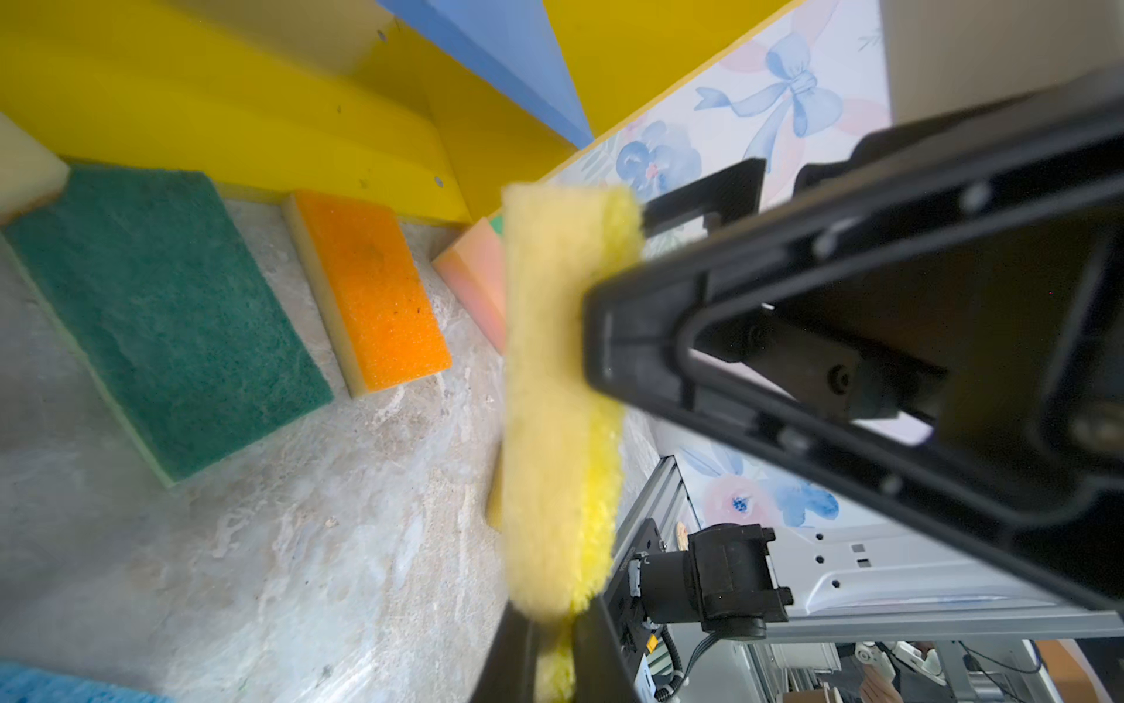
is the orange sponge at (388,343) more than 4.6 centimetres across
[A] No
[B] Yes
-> [B] Yes
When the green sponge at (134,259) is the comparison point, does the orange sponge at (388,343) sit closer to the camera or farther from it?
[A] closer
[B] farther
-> [B] farther
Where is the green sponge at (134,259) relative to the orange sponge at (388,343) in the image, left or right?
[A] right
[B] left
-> [B] left
